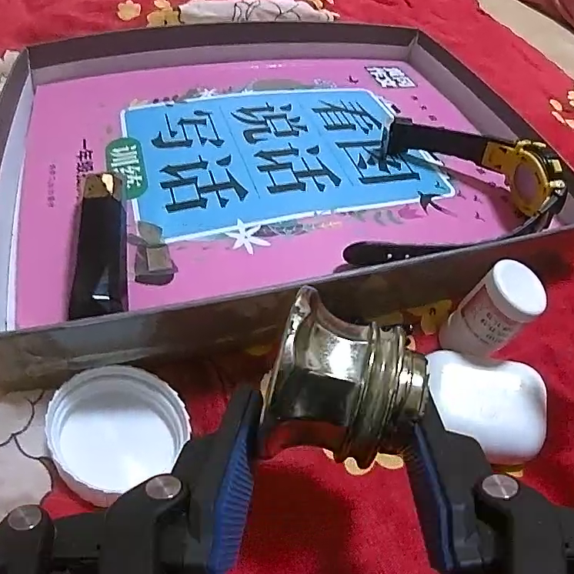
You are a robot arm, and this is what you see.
### Suppose a fan blew on the dark flat bar from the side that faces away from the centre of the picture. Which way would it get pushed, right or left?
right

### Which way, right or left, should the robot turn its wrist to bring the white lid to the middle of the picture?
left

### In top-left-origin pixel coordinates, would checking whether the y of the small white bottle at x=497, y=307 is below the y of the pink book numerically return true?
no

### If a robot cleared objects in order of distance from the camera, farthest first, would the shiny metal threaded fitting be cleared before the small white bottle at x=497, y=307?
no

### Suppose a calibration error shifted a marker from the shiny metal threaded fitting to the pink book. In which direction is the shift, right or left?
left

### In a mirror-image copy of the picture, is the shiny metal threaded fitting farther left than the black-and-gold watch?
no

